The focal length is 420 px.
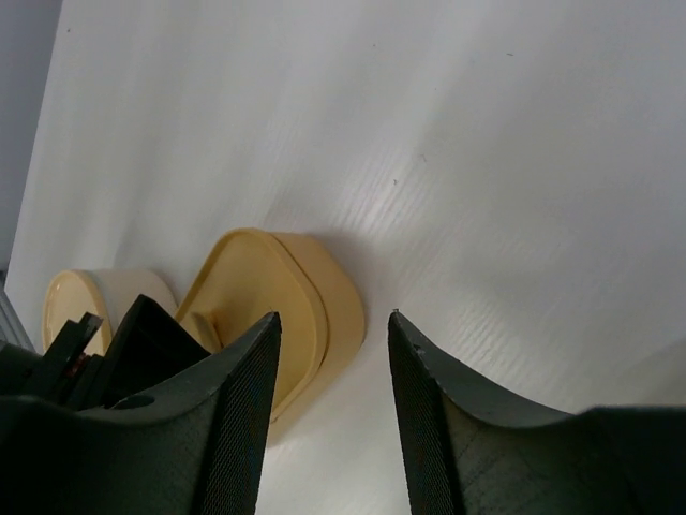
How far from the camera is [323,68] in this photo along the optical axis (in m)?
0.272

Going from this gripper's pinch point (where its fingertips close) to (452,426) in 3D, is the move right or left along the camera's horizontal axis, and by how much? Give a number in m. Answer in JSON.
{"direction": "right", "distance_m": 0.021}

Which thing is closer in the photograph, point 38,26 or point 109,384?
point 109,384

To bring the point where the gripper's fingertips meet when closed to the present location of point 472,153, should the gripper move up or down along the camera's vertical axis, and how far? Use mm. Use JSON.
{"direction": "up", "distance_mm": 76}

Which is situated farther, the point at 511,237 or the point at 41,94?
the point at 41,94

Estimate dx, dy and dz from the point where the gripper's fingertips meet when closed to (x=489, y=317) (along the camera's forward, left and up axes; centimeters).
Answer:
(6.8, -7.9, -0.9)

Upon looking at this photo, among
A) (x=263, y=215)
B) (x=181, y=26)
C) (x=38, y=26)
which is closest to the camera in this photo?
(x=263, y=215)

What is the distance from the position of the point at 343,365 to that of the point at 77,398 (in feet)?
0.445

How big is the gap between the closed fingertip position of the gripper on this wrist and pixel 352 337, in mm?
94

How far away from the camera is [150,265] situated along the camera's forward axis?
0.398 m

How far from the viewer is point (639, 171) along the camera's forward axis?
0.177 m

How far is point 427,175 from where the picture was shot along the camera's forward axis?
0.767ft

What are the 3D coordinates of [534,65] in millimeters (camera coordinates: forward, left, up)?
(199, -92, 93)

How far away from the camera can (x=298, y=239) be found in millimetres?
256

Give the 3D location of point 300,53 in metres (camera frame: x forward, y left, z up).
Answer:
(0.282, 0.029, 0.140)

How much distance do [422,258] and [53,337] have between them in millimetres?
342

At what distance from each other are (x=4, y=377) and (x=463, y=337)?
218 millimetres

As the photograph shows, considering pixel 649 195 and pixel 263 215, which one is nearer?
pixel 649 195

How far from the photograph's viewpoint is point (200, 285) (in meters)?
0.275

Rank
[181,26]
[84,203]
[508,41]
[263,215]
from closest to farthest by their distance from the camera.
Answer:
[508,41], [263,215], [181,26], [84,203]

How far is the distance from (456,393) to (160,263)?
36.4 centimetres

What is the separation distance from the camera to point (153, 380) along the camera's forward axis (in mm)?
215

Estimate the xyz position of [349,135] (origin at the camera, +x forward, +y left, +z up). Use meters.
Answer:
(0.262, -0.004, 0.078)

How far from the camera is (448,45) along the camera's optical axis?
0.732ft

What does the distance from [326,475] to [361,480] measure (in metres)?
0.030

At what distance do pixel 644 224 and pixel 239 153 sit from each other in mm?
261

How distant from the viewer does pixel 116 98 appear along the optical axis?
1.386 ft
